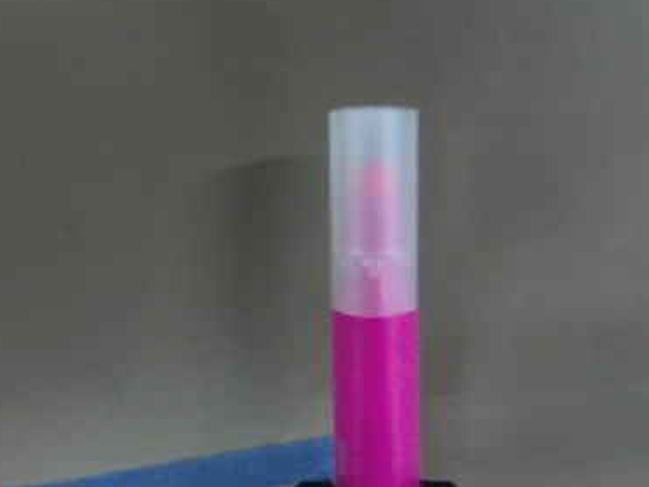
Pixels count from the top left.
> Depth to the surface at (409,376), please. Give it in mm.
142mm.
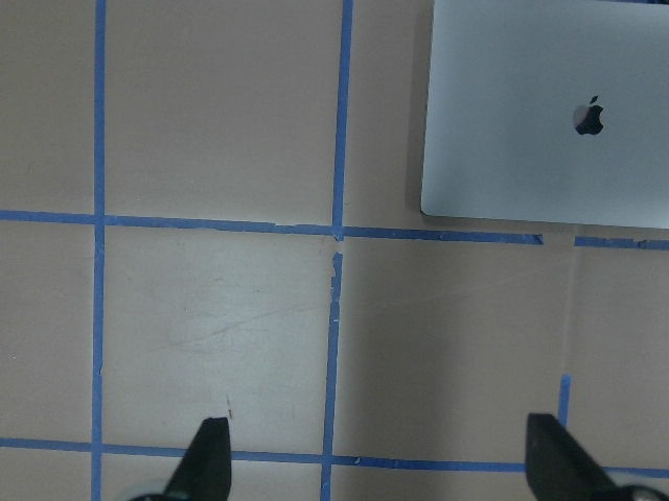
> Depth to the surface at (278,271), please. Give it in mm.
488mm.
